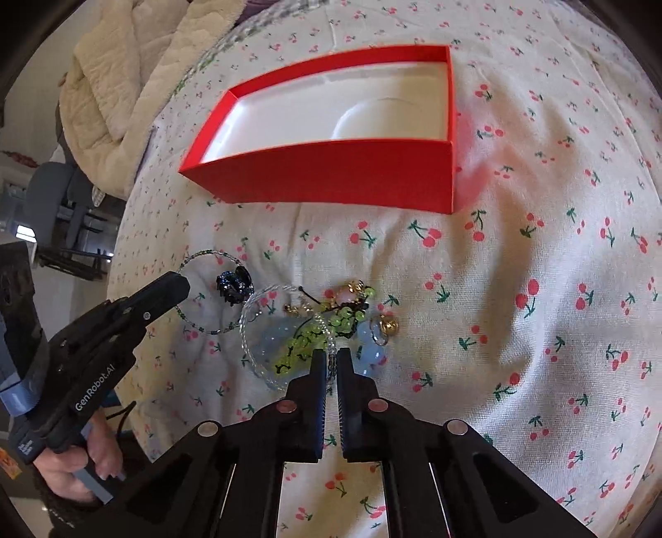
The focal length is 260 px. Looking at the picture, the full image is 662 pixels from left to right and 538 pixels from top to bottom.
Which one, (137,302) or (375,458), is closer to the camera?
(375,458)

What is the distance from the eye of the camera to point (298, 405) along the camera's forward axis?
3.13 inches

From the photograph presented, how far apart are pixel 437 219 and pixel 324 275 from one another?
71mm

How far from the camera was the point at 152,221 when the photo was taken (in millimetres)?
267

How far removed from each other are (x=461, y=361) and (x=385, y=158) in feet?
0.321

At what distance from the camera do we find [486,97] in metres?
0.114

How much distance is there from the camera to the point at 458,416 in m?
0.095

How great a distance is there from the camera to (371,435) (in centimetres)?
6.8

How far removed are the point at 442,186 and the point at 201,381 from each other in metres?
0.209

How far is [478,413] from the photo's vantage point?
90mm

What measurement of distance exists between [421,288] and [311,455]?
0.092 m

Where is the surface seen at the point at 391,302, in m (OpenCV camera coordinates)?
(0.031, 0.006, 0.130)

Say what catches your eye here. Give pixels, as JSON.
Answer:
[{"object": "thin beaded bracelet", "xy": [215, 289]}, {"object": "clear beaded bracelet", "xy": [248, 327]}]

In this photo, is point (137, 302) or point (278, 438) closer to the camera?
point (278, 438)

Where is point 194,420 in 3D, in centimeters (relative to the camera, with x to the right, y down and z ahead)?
(-11.6, 10.8, 17.2)

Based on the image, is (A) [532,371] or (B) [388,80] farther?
(B) [388,80]

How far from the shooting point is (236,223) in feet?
0.610

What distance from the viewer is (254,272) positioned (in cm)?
17.0
